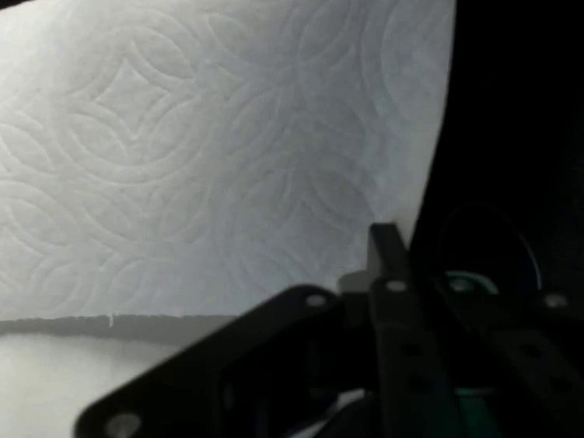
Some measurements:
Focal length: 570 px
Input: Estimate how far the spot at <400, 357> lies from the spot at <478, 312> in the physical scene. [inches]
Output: 1.2
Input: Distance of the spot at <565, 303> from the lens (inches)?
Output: 4.7
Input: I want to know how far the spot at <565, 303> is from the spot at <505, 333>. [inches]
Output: 1.0
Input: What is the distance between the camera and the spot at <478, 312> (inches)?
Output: 4.7
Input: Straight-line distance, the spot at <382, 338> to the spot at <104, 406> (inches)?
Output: 1.9
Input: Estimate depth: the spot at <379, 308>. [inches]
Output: 4.6
